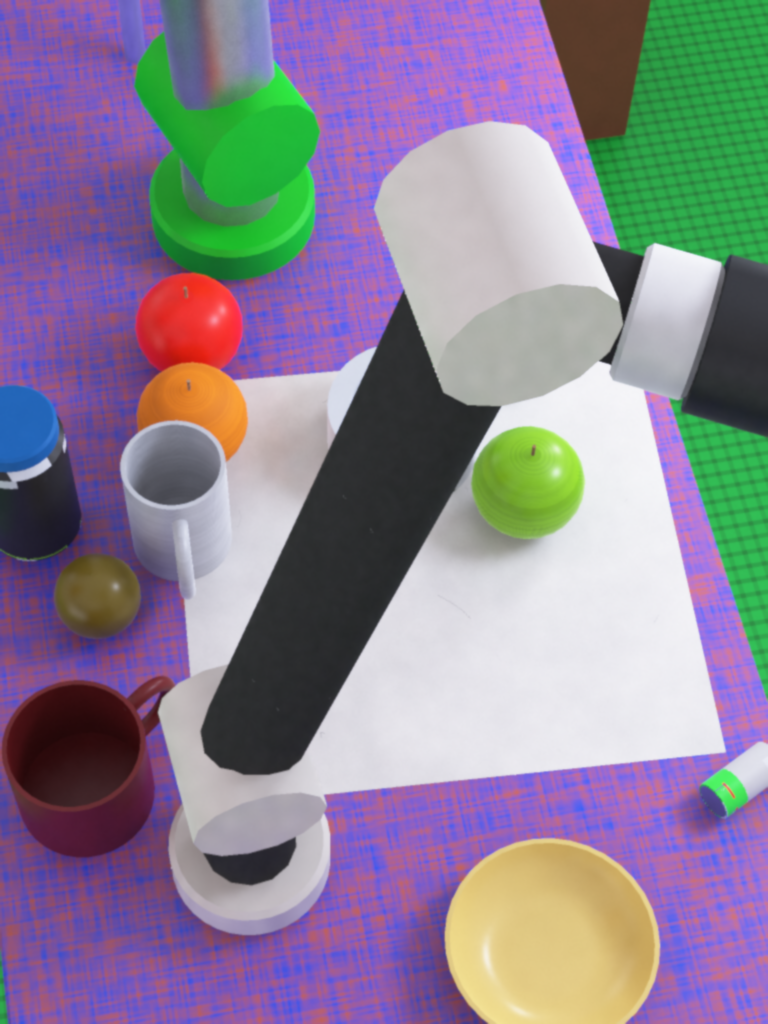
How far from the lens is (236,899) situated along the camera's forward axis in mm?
1193

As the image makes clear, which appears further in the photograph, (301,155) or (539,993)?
(301,155)

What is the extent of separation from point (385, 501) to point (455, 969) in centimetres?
42.9

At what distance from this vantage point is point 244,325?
4.770 ft

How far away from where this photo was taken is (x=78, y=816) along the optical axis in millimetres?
1184

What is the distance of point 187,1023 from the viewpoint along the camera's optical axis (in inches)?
46.83

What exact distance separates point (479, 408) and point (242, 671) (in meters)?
0.26

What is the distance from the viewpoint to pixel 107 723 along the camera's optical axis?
49.74 inches

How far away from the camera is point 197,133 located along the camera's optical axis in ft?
4.44

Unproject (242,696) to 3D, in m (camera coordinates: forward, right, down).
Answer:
(1.015, -0.073, 0.095)

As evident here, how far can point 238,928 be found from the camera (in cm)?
120.5

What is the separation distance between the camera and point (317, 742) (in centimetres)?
128.5

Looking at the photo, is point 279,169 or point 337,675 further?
point 279,169

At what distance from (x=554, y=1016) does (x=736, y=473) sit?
1405 mm

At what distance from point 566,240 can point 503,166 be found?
3.9 centimetres

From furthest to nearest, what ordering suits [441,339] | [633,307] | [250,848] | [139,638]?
[139,638]
[250,848]
[633,307]
[441,339]

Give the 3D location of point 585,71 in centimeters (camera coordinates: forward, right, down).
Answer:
(265.4, 27.1, -59.1)
